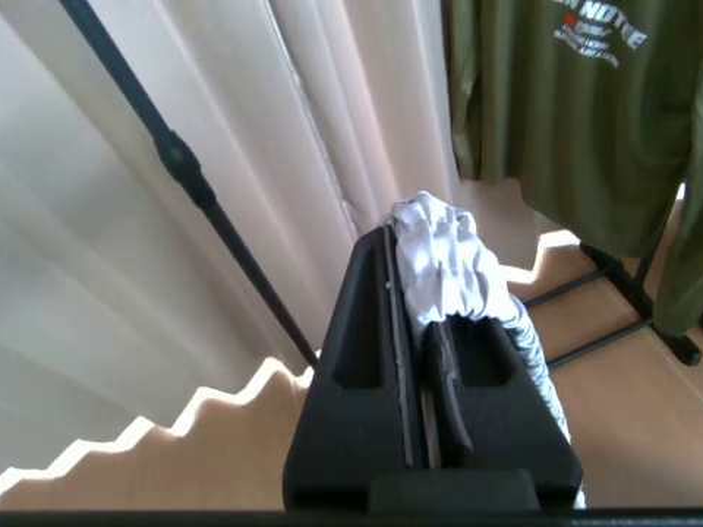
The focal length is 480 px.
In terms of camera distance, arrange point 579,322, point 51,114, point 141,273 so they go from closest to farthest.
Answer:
1. point 51,114
2. point 141,273
3. point 579,322

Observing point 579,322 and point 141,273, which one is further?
point 579,322

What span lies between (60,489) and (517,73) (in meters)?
1.489

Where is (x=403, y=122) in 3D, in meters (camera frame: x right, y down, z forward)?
(0.090, -0.247, 0.835)

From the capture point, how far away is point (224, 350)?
1160mm

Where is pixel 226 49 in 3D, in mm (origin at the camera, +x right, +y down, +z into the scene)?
(-179, -307, 688)

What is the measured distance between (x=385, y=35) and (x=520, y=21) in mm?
219

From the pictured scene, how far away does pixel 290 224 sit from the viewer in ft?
3.086

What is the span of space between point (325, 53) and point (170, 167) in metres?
0.317

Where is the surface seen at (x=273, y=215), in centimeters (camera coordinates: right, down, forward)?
(-14.9, -9.0, 91.4)

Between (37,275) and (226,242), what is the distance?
423 mm

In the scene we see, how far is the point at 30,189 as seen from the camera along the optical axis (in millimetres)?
741

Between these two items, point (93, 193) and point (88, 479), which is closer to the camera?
point (93, 193)

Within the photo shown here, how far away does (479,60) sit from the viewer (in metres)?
0.788

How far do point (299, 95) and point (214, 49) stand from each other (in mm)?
139

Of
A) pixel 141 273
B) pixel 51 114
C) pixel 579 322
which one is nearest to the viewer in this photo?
pixel 51 114

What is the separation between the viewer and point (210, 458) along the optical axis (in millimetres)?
1229

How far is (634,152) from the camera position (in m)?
0.684

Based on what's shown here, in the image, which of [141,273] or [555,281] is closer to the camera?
[141,273]

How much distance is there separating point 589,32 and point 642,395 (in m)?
0.817

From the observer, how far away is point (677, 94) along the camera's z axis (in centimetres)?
58.6

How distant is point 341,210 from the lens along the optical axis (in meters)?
0.945

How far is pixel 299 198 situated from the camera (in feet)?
2.948
